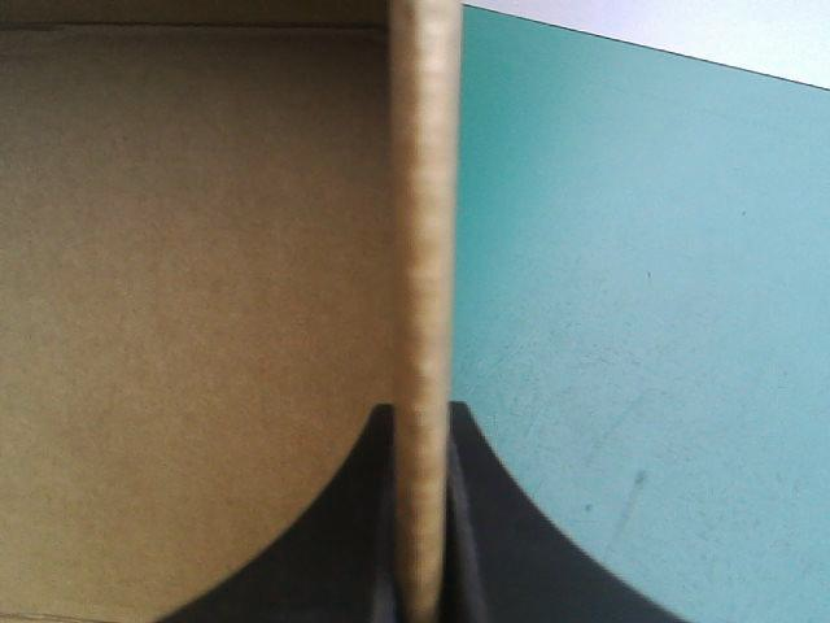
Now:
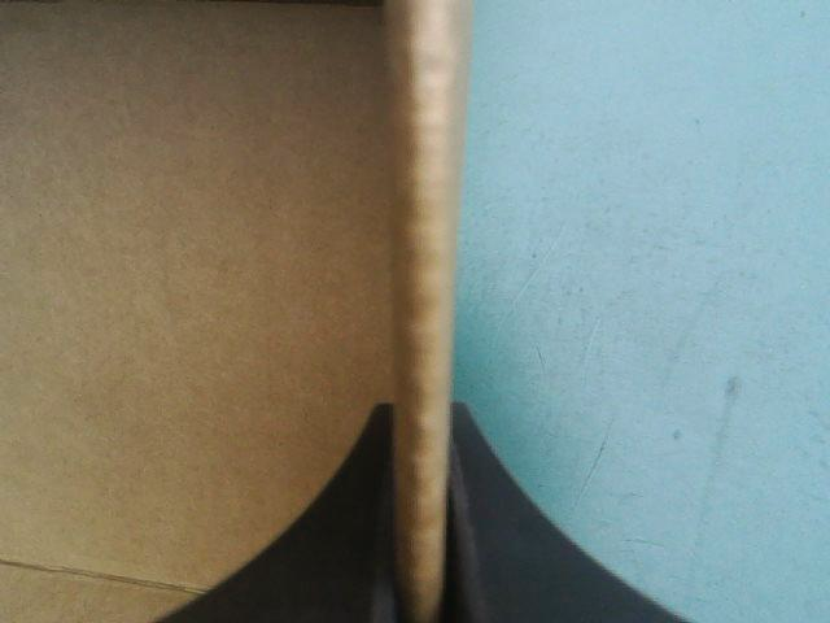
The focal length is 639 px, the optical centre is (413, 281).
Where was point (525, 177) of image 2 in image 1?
[512, 288]
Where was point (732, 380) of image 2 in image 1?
[641, 474]
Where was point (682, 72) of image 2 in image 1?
[645, 237]
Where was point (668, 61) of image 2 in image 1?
[636, 228]
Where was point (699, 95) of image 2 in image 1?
[655, 256]
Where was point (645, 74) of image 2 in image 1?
[616, 234]
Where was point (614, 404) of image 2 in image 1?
[543, 472]
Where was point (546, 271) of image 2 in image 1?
[513, 361]
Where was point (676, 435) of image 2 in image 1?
[588, 508]
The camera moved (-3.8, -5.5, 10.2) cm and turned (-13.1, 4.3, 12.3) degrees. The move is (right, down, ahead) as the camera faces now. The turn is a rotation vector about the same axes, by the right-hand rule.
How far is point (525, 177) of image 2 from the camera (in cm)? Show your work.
In image 1: (512, 288)
Lens distortion: small
Corrected for the turn = (512, 288) rotated by (13.1, -4.3, -12.3) degrees = (449, 125)
Disparity in x = 449 - 525 = -76 px
Pixels from centre = 449 - 413 = 36 px
Depth = (focal length · move right - pixels from centre · move ahead) / disparity = (639 · (-3.8) - 36 · 10.2) / (-76) = (-2428.2 - 367.2) / (-76) = -2795.4 / (-76) = 36.8 cm
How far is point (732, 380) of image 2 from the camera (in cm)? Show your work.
In image 1: (641, 474)
Lens distortion: small
Corrected for the turn = (641, 474) rotated by (13.1, -4.3, -12.3) degrees = (600, 276)
Disparity in x = 600 - 732 = -132 px
Pixels from centre = 600 - 413 = 187 px
Depth = (focal length · move right - pixels from centre · move ahead) / disparity = (639 · (-3.8) - 187 · 10.2) / (-132) = (-2428.2 - 1907.4) / (-132) = -4335.6 / (-132) = 32.8 cm
